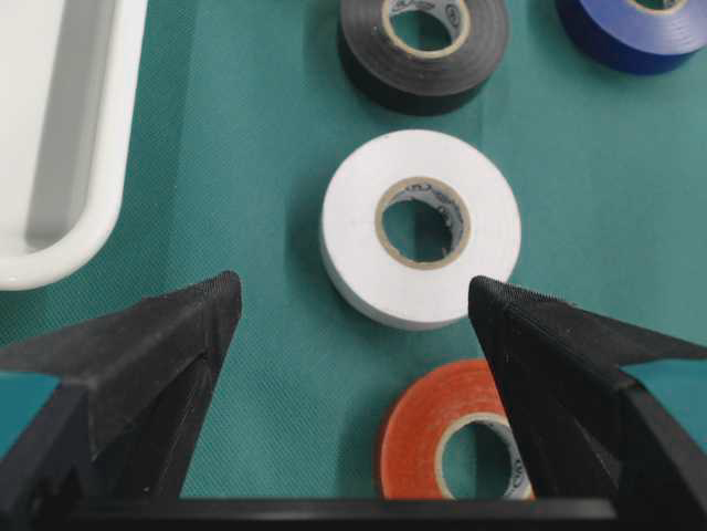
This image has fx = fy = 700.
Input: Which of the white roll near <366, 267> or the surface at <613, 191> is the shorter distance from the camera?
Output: the white roll near <366, 267>
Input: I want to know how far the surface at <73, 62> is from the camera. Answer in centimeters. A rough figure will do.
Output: approximately 28 cm
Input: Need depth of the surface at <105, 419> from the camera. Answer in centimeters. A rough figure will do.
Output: approximately 10 cm
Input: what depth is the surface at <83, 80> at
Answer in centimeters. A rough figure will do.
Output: approximately 28 cm
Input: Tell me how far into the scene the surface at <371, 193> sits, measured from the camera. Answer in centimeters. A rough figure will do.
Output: approximately 27 cm
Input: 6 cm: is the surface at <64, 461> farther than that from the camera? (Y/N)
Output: Y
